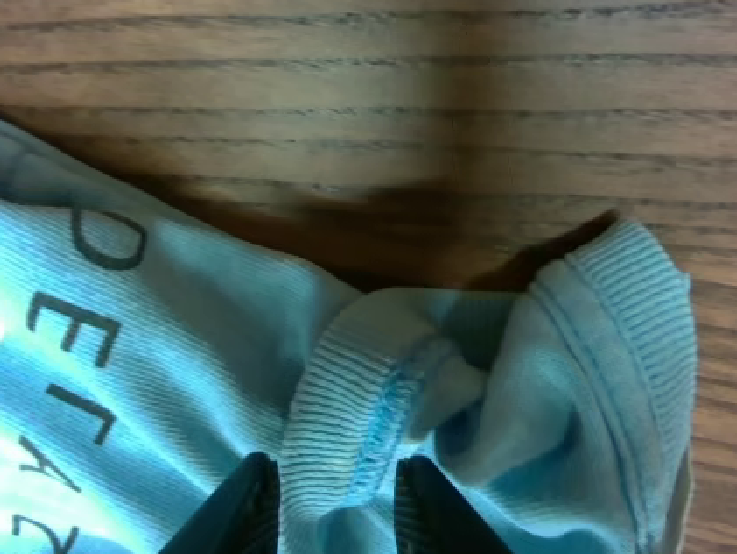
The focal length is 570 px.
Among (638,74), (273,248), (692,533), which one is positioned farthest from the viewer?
(692,533)

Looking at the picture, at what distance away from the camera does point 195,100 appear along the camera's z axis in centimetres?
11.1

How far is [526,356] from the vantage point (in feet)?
0.350

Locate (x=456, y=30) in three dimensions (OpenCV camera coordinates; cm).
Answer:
(1.5, -4.4, 10.1)

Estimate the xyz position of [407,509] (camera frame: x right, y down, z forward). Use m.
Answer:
(0.005, 0.033, 0.082)

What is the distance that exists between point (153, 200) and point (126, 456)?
5.8 centimetres

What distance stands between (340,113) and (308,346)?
48mm

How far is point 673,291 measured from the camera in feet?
0.362

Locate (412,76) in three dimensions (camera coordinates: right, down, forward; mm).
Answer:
(8, -37, 105)

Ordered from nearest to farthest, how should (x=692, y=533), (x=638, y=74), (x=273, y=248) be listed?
(x=638, y=74)
(x=273, y=248)
(x=692, y=533)

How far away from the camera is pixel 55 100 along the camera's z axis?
0.114 m

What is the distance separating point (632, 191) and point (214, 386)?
91 mm

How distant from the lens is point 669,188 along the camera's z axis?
10.9cm

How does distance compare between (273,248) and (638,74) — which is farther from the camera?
(273,248)

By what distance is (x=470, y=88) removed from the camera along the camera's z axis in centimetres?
10.5

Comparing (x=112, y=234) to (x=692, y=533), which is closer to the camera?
(x=112, y=234)

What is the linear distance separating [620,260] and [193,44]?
0.091m

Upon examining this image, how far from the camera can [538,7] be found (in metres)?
0.099

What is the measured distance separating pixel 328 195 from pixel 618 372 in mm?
65

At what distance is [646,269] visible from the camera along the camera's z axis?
11.0cm

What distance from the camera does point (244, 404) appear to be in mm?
117

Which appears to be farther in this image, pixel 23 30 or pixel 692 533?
pixel 692 533
